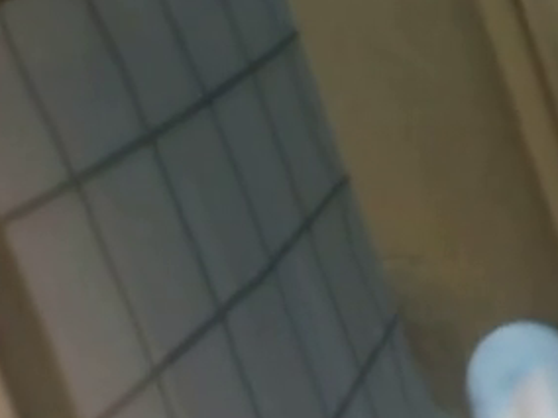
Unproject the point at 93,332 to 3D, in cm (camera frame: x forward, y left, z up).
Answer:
(20.8, 3.2, -2.1)

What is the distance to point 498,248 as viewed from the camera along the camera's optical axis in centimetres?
15.7

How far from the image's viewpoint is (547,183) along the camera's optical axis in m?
0.151

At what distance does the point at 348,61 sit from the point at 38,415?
0.286 ft

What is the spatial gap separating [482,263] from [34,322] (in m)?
0.085

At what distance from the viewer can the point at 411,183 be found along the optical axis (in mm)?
162

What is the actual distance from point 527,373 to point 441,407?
0.017m

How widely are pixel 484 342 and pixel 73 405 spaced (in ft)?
0.264

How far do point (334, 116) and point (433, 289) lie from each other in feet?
0.091

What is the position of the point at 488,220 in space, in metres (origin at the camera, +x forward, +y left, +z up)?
(0.157, -0.028, -0.002)

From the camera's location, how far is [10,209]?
207 millimetres

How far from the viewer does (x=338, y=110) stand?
6.51 inches

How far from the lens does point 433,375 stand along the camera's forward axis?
0.550 feet

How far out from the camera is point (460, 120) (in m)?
0.156

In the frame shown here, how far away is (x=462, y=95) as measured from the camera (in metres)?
0.155

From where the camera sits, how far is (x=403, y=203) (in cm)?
16.3

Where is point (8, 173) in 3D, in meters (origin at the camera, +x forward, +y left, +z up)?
(0.206, 0.045, 0.006)
